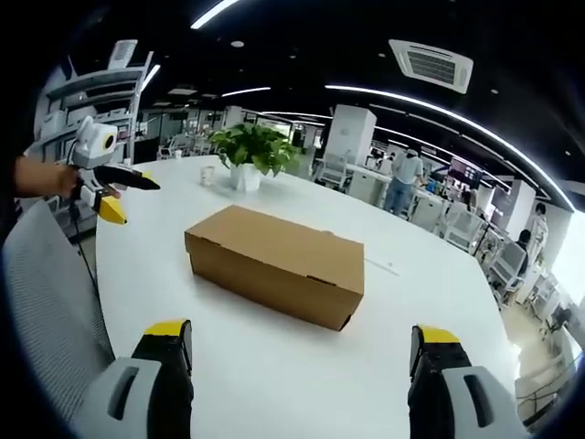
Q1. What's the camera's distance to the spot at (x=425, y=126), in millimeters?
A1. The spot at (x=425, y=126) sits about 4254 mm away.

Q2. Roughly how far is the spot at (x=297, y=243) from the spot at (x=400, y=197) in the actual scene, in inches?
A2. Looks like 106.7 in.

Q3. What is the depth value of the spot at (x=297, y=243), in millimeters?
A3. About 322 mm.

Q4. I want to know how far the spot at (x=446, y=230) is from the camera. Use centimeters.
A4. About 215.6 cm from the camera.

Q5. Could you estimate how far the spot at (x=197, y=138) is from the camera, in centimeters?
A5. 433.0 cm.

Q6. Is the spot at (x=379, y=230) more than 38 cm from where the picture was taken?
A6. Yes

